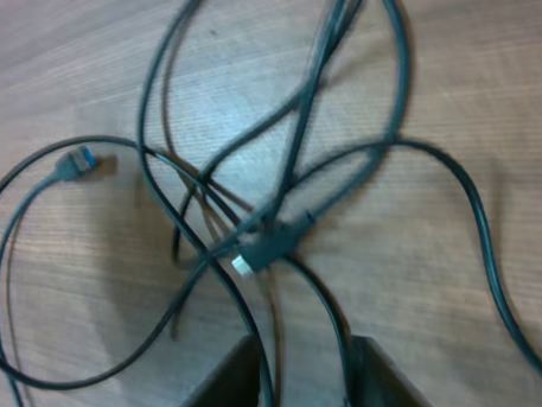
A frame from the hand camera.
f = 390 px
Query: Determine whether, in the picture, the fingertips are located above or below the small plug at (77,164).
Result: below
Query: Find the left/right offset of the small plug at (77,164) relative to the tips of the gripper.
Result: 13.7 centimetres left
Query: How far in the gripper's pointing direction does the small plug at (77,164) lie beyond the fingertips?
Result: 14.3 centimetres
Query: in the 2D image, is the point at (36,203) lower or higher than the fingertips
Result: higher
